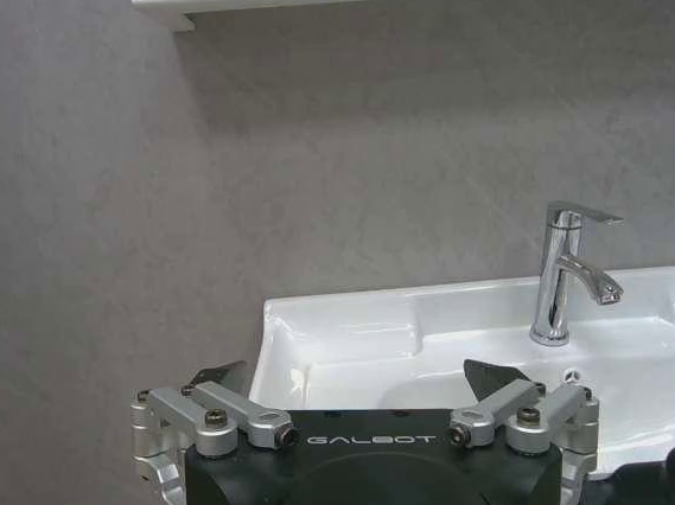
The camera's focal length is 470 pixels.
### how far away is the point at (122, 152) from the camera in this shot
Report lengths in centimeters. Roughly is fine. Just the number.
62

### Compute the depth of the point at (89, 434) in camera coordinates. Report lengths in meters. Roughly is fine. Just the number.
0.74

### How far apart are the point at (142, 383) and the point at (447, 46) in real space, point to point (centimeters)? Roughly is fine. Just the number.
65

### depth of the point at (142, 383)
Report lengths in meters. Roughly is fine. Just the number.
0.71

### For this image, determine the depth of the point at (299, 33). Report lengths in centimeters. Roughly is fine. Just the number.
59

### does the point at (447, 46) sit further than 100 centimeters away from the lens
No

